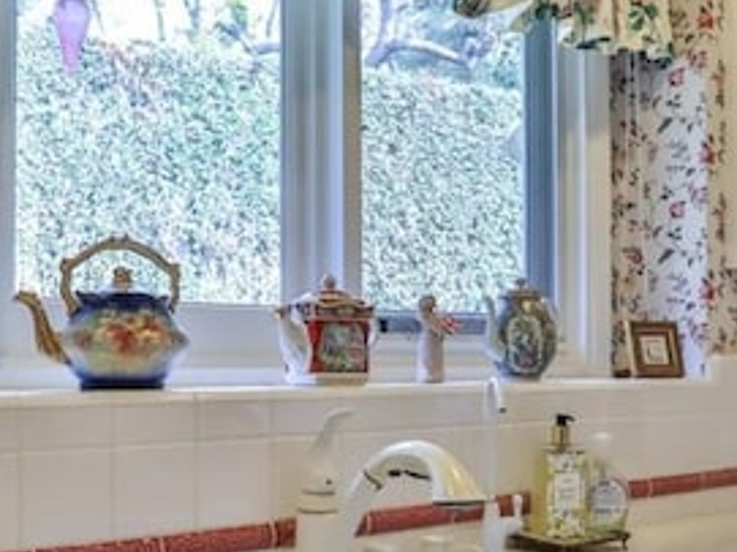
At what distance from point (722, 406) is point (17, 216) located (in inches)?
52.3

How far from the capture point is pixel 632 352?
1778 millimetres

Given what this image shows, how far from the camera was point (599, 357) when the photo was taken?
1.85 metres

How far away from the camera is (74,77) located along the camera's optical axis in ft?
4.23

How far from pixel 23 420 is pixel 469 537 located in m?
0.69

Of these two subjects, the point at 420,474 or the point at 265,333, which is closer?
the point at 420,474

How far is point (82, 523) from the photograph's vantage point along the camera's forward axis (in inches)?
36.8

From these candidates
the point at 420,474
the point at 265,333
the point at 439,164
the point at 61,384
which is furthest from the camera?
the point at 439,164

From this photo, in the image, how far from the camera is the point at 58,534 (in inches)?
36.1

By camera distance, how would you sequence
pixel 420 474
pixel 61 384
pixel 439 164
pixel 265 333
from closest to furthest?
pixel 420 474 < pixel 61 384 < pixel 265 333 < pixel 439 164

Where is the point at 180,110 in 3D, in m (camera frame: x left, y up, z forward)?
(0.30, 0.26, 1.40)

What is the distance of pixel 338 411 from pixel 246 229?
48 cm

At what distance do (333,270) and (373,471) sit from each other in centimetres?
56

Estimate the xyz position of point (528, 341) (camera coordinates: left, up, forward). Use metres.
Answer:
(-0.27, -0.12, 1.52)

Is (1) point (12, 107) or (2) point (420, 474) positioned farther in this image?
(1) point (12, 107)

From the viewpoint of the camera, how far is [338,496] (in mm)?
1063

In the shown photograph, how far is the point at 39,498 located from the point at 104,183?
0.55 m

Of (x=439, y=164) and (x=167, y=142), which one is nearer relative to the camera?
(x=167, y=142)

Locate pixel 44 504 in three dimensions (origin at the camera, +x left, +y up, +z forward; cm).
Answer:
(36, -25, 91)

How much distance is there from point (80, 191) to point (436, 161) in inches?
28.1

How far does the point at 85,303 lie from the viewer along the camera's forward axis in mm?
1027

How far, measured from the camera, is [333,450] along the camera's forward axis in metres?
1.07

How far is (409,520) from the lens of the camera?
3.98 ft
